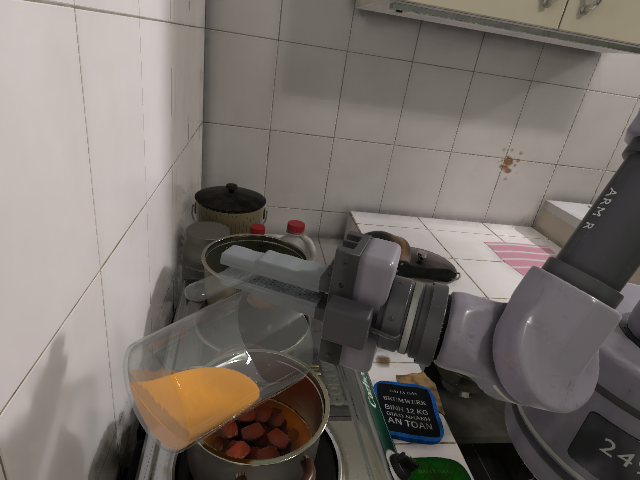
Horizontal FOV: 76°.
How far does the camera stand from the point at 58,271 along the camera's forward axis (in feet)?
1.118

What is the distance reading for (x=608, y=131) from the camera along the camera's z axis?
139.7cm

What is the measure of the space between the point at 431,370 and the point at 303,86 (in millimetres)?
1038

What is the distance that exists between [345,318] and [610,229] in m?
0.200

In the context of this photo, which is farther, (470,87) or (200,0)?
(470,87)

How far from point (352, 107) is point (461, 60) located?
1.165 feet

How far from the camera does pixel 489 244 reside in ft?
4.287

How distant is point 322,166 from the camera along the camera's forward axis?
132.1 cm

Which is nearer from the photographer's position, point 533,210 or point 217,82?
point 217,82

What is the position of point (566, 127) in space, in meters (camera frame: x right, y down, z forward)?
(0.829, -0.378, 1.371)

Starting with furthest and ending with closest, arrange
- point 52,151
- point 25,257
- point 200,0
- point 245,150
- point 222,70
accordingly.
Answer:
point 245,150 → point 222,70 → point 200,0 → point 52,151 → point 25,257

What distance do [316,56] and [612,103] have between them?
3.283ft

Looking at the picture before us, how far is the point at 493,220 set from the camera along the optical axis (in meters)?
1.495

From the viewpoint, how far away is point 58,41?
312mm

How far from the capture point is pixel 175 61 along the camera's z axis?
0.753m

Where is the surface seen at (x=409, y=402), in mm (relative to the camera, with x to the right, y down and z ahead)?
(173, 314, 788)

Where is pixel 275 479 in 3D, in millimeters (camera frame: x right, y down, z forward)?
(-49, 263, 447)

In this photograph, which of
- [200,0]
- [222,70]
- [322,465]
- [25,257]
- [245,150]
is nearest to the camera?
[25,257]

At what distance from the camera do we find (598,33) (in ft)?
3.034

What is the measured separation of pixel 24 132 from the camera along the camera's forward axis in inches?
10.82

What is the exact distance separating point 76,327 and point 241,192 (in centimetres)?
74.0

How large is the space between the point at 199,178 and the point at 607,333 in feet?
3.721

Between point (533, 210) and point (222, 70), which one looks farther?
point (533, 210)
